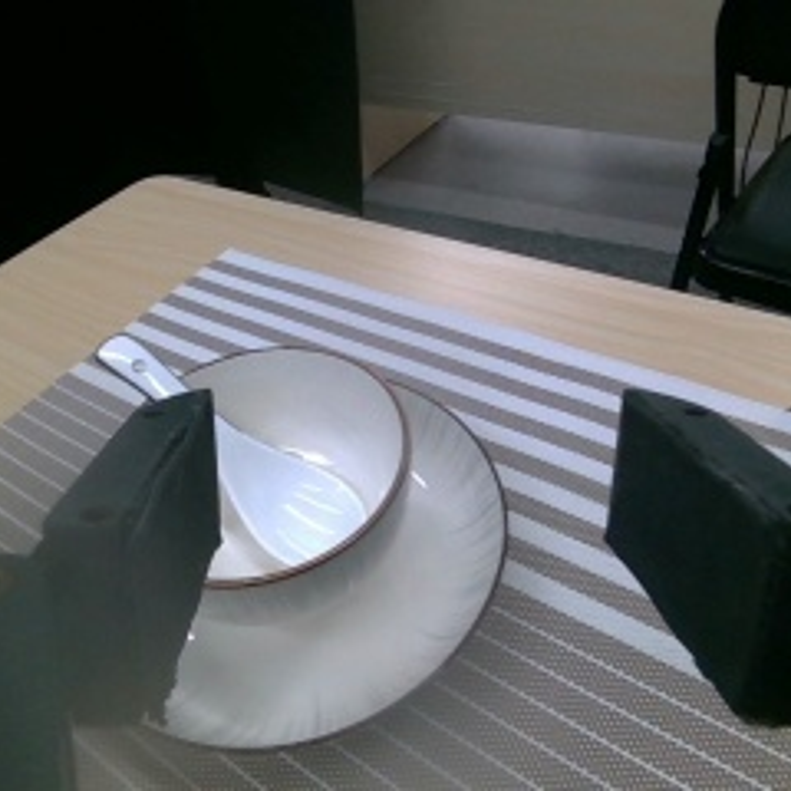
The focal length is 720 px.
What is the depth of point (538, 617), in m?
0.278
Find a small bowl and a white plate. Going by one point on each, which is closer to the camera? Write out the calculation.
Small bowl: pixel (301, 397), depth ≈ 30.5 cm
White plate: pixel (285, 677), depth ≈ 26.6 cm
Comparison: 26.6 < 30.5
Closer to the camera: white plate
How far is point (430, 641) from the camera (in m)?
0.261
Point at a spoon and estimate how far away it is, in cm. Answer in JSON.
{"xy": [301, 509], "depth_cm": 28.2}
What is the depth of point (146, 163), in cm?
166.7
